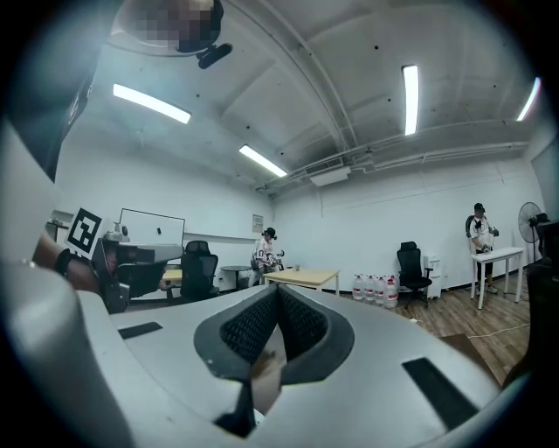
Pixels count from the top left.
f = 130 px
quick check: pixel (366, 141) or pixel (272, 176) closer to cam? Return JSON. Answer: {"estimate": "pixel (366, 141)"}
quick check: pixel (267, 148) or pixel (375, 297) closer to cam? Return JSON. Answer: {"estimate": "pixel (375, 297)"}
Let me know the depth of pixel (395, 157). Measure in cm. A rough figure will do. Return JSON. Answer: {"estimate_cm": 231}
